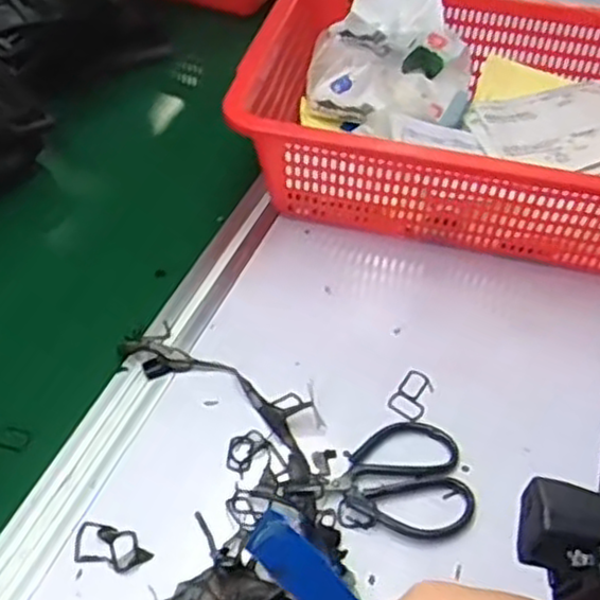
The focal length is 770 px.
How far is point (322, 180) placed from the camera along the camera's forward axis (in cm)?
61.9

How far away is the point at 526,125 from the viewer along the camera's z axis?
0.737 meters

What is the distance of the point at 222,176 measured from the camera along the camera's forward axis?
110.3 centimetres

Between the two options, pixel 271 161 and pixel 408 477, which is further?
pixel 271 161

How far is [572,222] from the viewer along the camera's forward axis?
1.954 ft

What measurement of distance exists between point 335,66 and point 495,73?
0.568ft

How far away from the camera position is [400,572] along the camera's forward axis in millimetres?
463

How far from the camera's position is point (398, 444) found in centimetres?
51.9

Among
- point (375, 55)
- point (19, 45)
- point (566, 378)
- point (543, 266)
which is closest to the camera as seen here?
point (566, 378)

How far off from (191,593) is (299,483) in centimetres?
9.3

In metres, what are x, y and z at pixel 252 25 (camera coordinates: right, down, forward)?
(-0.059, -0.344, 0.955)

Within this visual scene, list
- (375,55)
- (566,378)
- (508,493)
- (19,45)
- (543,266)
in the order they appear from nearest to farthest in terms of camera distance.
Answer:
(508,493) → (566,378) → (543,266) → (375,55) → (19,45)

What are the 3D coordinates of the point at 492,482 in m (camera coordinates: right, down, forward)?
(0.126, 0.119, 0.507)

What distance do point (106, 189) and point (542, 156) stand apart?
0.689 meters

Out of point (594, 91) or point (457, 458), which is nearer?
point (457, 458)

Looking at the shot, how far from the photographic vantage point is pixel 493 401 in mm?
554

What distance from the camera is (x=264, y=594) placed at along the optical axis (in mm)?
438

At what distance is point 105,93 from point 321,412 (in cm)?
66.5

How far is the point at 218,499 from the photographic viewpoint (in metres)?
0.493

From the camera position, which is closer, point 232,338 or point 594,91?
point 232,338

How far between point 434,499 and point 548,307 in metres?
0.218

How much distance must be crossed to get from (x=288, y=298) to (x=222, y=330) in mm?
66

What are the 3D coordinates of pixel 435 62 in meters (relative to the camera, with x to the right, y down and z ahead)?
(0.127, -0.224, 0.715)
